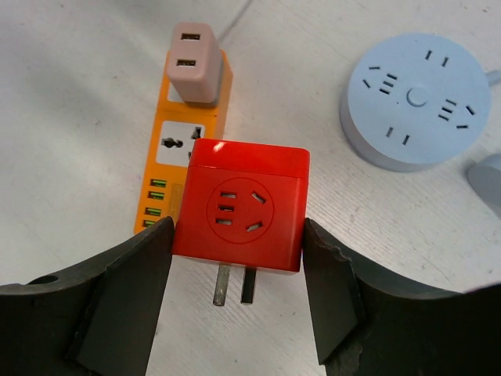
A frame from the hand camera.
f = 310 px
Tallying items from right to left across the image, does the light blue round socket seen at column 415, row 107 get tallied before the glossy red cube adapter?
Yes
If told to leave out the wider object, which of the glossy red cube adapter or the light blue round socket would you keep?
The glossy red cube adapter
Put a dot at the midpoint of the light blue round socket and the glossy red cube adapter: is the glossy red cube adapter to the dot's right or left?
Left
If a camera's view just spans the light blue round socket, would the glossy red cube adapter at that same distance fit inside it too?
Yes
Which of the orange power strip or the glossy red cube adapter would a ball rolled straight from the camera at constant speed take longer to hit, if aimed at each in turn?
The orange power strip
